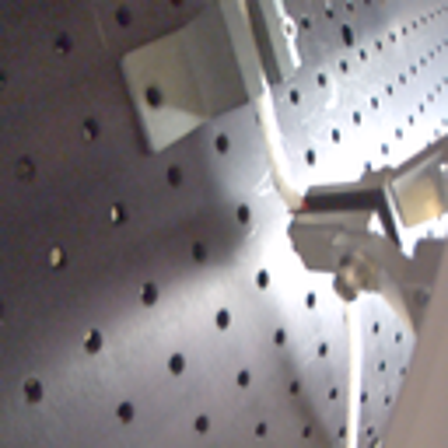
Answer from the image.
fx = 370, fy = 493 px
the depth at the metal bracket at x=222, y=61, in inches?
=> around 4.9 in
